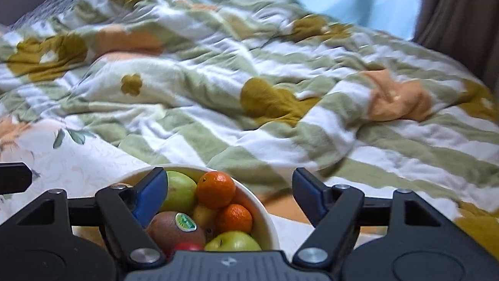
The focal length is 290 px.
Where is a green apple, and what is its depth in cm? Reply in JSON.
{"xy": [179, 191], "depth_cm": 24.8}
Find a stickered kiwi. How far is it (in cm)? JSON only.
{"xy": [176, 227], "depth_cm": 20.7}
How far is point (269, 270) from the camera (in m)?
0.053
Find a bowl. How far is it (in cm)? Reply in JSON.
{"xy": [269, 224], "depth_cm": 23.3}
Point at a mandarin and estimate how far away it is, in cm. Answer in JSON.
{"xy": [216, 183], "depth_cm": 24.9}
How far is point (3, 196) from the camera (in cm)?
27.8
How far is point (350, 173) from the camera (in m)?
0.513
